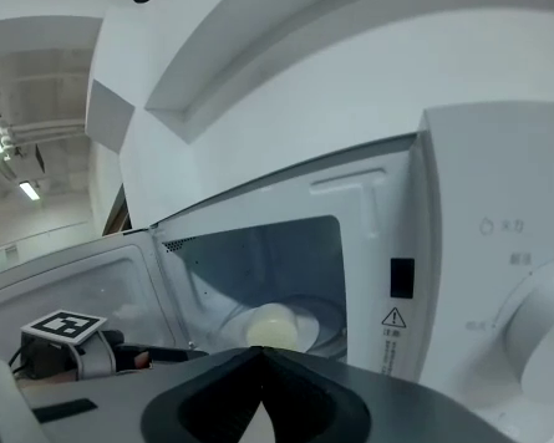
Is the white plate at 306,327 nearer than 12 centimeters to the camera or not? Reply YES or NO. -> NO
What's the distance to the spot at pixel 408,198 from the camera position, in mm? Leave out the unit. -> 75
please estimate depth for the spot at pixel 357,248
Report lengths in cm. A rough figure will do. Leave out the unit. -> 10
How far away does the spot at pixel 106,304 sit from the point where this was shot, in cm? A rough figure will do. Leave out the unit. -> 20
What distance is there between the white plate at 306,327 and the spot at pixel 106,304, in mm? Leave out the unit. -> 305
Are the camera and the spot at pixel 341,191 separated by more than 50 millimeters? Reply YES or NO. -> YES
